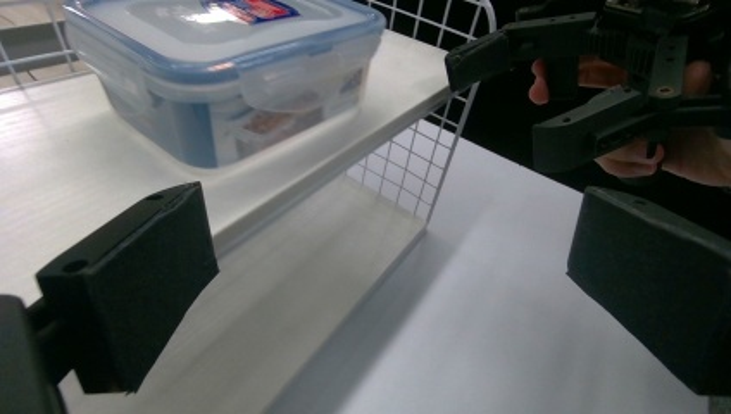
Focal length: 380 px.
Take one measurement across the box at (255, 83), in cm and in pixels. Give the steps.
Physical size ≈ 12.3 cm
Edges: (102, 83), (362, 83)
Size in the image = 362 - 102 = 260 px
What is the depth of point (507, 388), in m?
0.314
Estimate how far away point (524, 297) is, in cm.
38.9
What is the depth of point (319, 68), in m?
0.166
